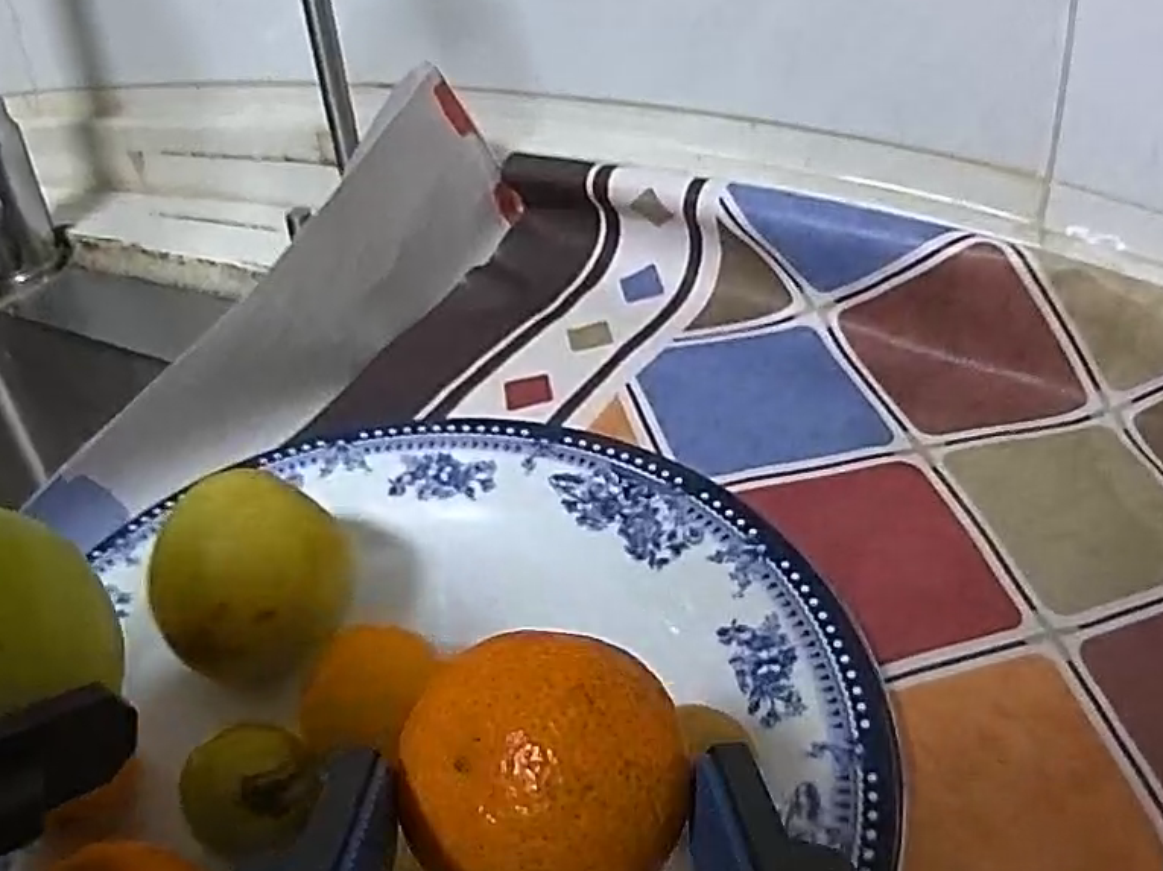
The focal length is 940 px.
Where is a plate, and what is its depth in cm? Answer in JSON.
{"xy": [773, 627], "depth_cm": 20.8}
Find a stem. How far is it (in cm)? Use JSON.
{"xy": [257, 792], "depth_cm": 17.0}
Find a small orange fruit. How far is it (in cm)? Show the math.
Position in the image: (370, 683)
Endpoints: (331, 753), (399, 626)
Size in pixels = √((399 - 331)² + (753 - 626)²) = 144 px
Actual size ≈ 3.0 cm
Depth = focal length · actual size / size in pixels = 940 · 3.0 / 144 = 19.6 cm
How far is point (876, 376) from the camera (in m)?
0.295
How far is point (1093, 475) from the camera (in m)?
0.252
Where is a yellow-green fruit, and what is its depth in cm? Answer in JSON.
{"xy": [248, 570], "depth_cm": 19.5}
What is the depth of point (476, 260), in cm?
35.3
